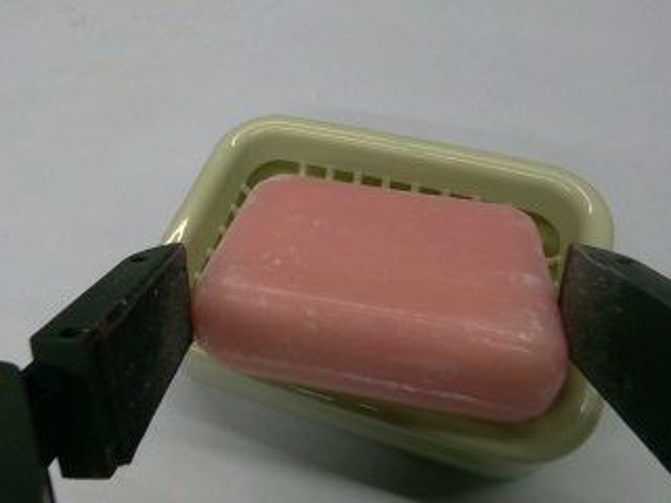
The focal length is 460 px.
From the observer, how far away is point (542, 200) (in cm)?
13.5

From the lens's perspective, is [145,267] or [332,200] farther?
[332,200]

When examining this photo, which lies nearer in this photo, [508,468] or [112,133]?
[508,468]

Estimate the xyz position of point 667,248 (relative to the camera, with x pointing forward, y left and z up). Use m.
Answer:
(0.153, -0.112, 0.001)

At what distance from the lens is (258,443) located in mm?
134

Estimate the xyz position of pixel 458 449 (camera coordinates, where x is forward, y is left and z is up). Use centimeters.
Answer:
(10.9, -2.9, -4.7)

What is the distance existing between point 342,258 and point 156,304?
3.5cm

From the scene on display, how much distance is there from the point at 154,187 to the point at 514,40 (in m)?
0.173

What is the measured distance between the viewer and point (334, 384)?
0.091 meters

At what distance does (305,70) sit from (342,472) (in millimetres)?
168

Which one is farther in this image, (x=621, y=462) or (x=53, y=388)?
(x=621, y=462)

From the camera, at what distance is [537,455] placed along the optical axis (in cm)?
10.0

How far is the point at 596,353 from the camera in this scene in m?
0.084

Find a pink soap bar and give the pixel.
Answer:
(384, 304)

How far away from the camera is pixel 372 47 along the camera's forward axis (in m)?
0.214

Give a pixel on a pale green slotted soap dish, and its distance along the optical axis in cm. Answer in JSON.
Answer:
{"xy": [531, 198], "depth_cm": 13.6}

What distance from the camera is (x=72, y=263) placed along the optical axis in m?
0.170

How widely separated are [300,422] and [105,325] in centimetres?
8.3

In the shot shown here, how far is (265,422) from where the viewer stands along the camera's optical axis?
136 mm
